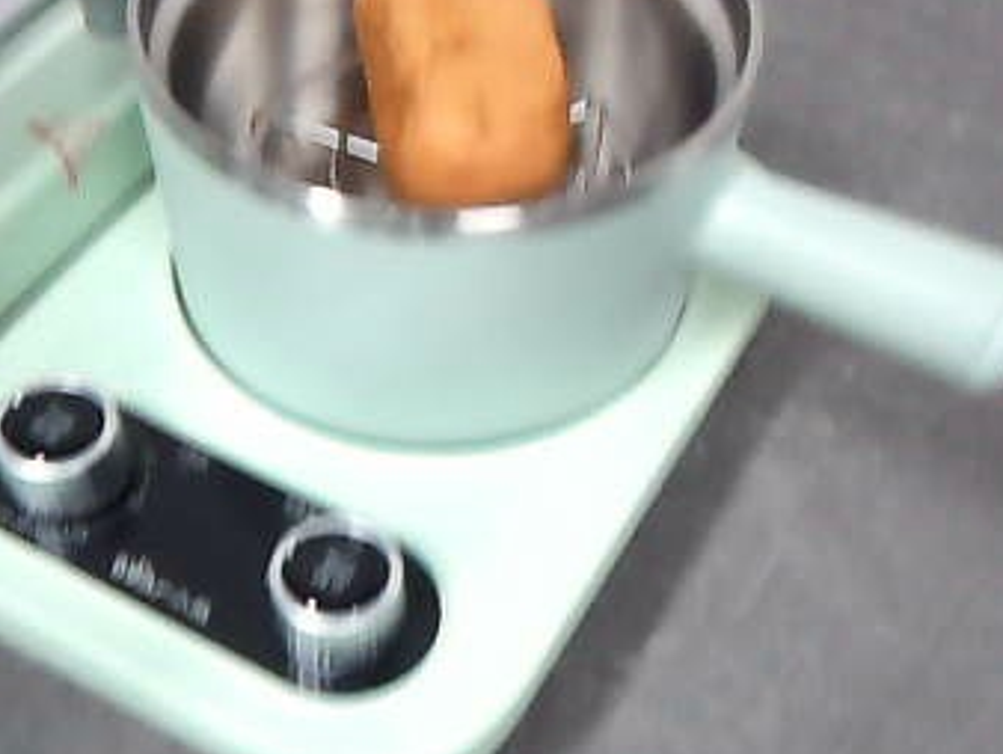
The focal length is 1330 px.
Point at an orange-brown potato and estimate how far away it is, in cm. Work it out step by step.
Location: (458, 43)
Opposite edges: (369, 85), (559, 50)
Size in the image = √((559 − 369)² + (85 − 50)²) = 193 px
True size ≈ 4.9 cm
Distance = focal length × true size / size in the image = 1330 × 4.9 / 193 = 33.8 cm
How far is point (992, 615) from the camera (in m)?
0.401
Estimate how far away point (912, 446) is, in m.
0.434
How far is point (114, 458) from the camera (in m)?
0.340
